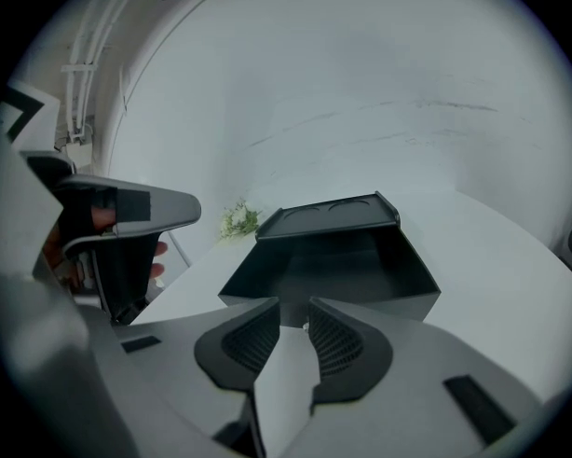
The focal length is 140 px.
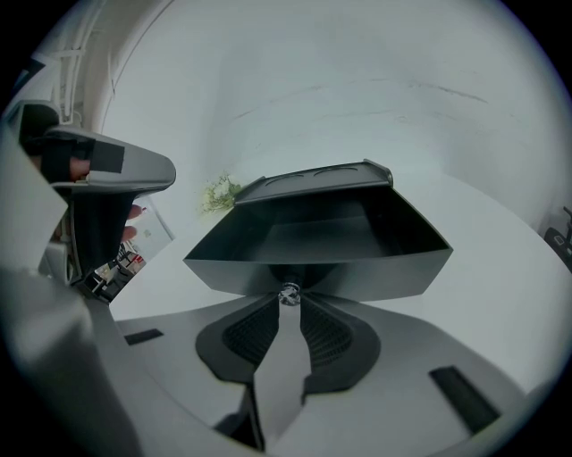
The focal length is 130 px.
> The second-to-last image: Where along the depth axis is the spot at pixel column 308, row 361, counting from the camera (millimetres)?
121 millimeters
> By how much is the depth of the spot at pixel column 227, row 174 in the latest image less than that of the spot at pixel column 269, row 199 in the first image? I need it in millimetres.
99 millimeters
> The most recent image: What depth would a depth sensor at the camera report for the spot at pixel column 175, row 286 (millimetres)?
191 millimeters
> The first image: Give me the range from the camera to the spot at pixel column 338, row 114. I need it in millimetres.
351 millimeters
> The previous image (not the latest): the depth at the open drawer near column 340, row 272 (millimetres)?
210 millimeters
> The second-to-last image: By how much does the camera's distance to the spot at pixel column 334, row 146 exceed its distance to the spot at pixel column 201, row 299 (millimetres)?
140 millimeters
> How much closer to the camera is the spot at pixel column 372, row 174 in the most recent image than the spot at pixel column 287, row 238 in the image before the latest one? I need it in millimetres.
65 millimeters
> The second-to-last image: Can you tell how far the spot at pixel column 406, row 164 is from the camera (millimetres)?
345 millimeters
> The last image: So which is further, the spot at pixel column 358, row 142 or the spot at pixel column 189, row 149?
the spot at pixel column 189, row 149
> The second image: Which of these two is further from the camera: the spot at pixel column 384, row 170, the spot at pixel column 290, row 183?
the spot at pixel column 290, row 183
